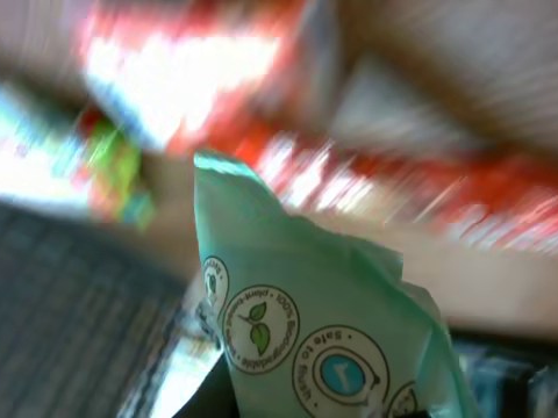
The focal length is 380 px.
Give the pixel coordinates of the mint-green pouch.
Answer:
(310, 337)

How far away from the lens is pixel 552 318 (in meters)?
0.217

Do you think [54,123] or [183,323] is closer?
[54,123]

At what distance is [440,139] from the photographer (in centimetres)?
12.5

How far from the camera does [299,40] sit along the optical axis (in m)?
0.086

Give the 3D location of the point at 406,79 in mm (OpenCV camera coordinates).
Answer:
(38, -39, 109)

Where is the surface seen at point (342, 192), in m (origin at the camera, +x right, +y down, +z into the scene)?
(0.018, -0.005, 0.107)

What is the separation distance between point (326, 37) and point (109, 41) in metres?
0.060

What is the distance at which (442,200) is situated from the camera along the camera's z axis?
0.108 meters

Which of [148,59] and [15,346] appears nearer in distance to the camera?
[148,59]

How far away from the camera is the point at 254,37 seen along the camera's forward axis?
0.086 metres

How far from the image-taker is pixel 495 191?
10.9 cm

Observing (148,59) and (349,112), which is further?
(349,112)

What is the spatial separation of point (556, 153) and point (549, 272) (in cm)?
9.0

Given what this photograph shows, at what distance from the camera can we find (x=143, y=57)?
0.342ft

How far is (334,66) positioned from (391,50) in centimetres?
1.8

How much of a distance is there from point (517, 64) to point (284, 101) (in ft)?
0.198

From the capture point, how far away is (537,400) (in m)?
0.277
